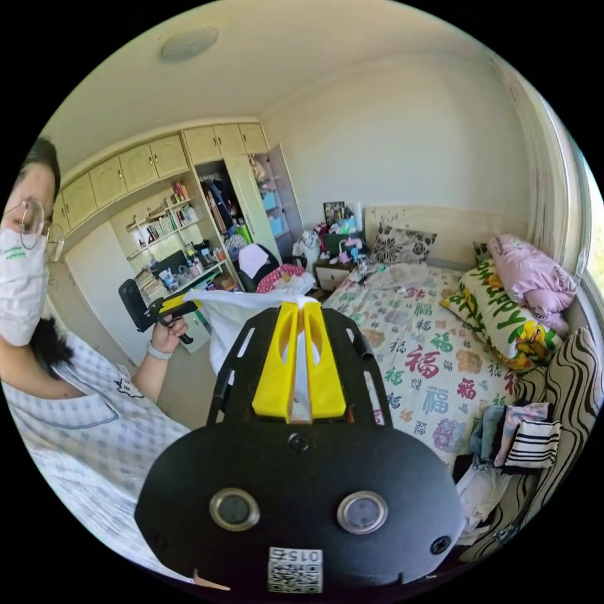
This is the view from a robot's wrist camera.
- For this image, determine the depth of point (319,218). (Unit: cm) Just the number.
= 238.7
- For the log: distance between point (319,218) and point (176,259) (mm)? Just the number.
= 2105
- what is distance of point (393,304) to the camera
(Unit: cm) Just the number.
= 125.8
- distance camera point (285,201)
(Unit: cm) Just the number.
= 257.1
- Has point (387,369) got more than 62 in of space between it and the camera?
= no
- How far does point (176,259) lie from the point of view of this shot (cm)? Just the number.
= 202.9
